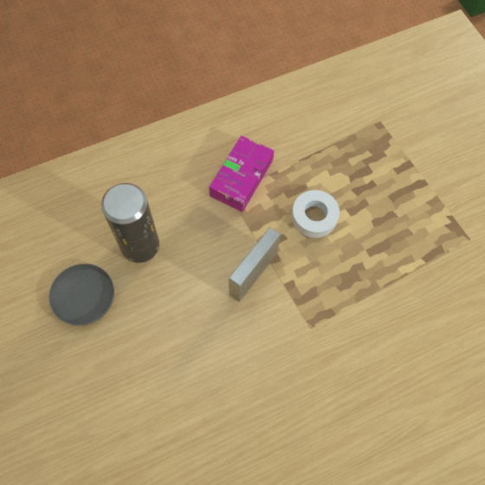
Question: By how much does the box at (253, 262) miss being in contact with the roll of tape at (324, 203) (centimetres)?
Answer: 4.6

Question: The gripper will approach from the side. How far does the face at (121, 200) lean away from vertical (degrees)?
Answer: 90

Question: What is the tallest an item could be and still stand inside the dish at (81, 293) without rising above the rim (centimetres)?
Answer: 1.1

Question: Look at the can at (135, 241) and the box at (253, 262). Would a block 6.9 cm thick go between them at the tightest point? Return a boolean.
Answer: True

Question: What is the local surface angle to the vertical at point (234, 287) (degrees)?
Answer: 1

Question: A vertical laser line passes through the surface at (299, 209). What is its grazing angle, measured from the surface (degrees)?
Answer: 90

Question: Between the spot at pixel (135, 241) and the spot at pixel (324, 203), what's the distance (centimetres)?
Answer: 26.4

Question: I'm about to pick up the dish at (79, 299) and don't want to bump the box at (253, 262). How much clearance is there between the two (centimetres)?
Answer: 14.8

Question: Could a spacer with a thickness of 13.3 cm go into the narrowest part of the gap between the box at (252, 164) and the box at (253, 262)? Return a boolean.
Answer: False

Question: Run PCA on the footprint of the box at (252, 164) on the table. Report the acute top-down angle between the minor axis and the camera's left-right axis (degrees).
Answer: 25

